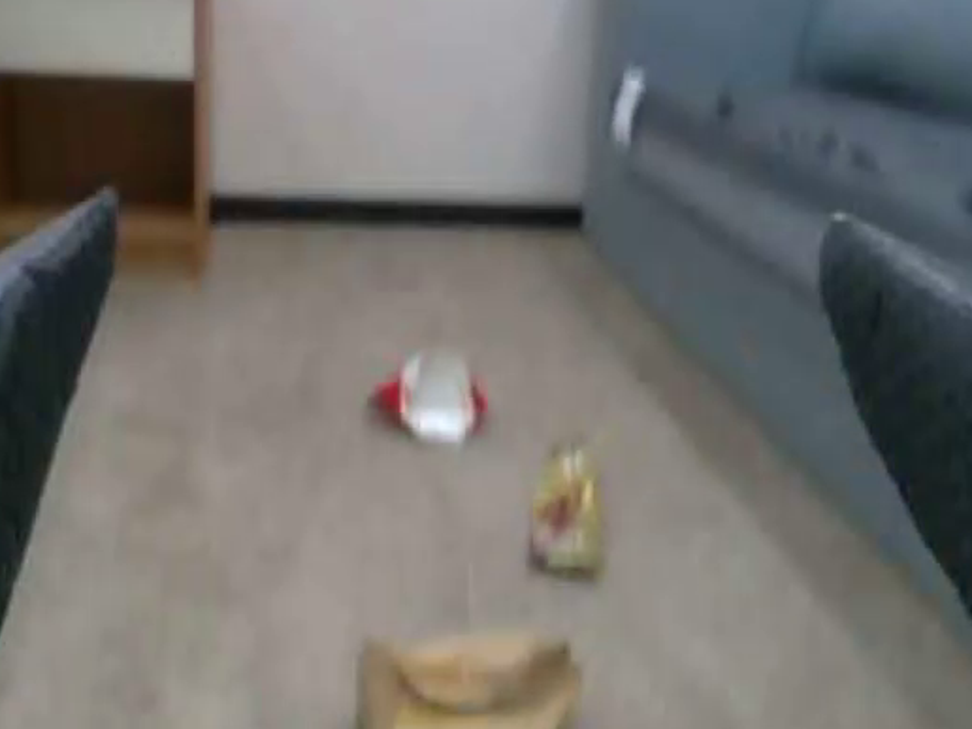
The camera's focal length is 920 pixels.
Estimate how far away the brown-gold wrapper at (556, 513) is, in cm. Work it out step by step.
Physical span: about 7.8 cm
Endpoints: (532, 513), (601, 513)
Span in pixels = 601 - 532 = 69 px
Distance from the camera = focal length * physical span / span in pixels = 920 * 7.8 / 69 = 104.0 cm
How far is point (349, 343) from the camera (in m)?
1.441
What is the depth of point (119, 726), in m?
0.743
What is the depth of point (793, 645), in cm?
88.9
